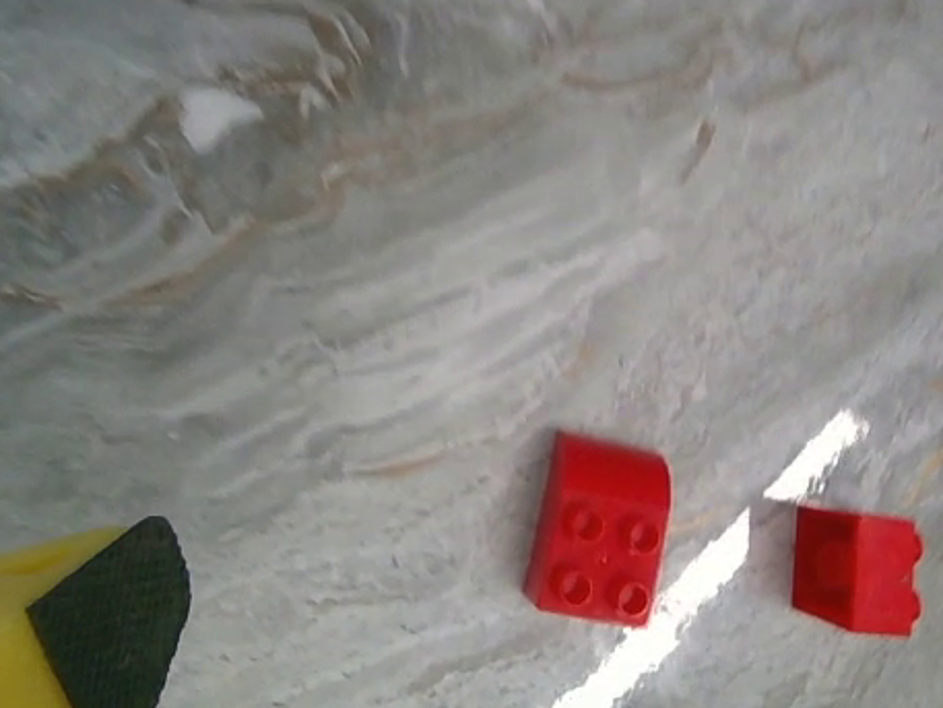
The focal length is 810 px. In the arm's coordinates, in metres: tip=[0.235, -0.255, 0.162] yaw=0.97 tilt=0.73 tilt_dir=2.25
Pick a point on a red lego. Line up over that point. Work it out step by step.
Red lego: at (605, 504)
Spot straight below the gripper: (445, 516)
Error right in the image ~ 0.040 m
Error up in the image ~ 0.003 m
Image right, in the arm's axes = (cos(yaw), sin(yaw)) = (cos(0.97), sin(0.97)) = (0.565, 0.825)
Image up, in the arm's axes = (-sin(yaw), cos(yaw)) = (-0.825, 0.565)
Move = error right * image right + error up * image up = 0.040 * (0.565, 0.825) + 0.003 * (-0.825, 0.565) = (0.020, 0.035) m
New position = tip + move = (0.235, -0.255) + (0.020, 0.035) = (0.255, -0.220) m
Distance to move = sqrt(0.020**2 + 0.035**2) = 0.040 m
Lined up before moving (within 0.02 m)? 0.040 >= 0.02, so no
